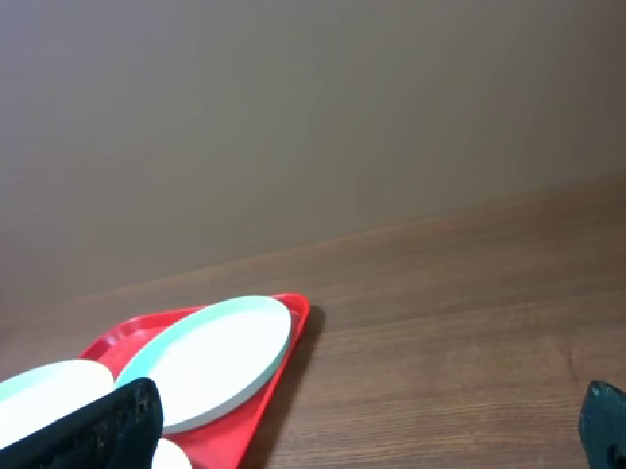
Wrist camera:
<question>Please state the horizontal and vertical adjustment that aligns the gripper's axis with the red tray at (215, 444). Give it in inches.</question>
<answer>Aligning the claw with the red tray at (215, 444) in gripper coordinates takes 5.0 in to the left and 8.7 in down.</answer>
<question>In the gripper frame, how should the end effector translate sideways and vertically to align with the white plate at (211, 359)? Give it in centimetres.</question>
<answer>The in-plane displacement from the gripper axis to the white plate at (211, 359) amounts to 16.8 cm to the left and 22.9 cm down.</answer>
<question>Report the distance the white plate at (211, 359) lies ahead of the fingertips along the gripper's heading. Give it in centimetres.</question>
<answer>28.9 cm ahead.</answer>
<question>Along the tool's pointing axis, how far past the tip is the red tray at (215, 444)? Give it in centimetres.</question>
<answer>The red tray at (215, 444) is 17.6 cm ahead.</answer>
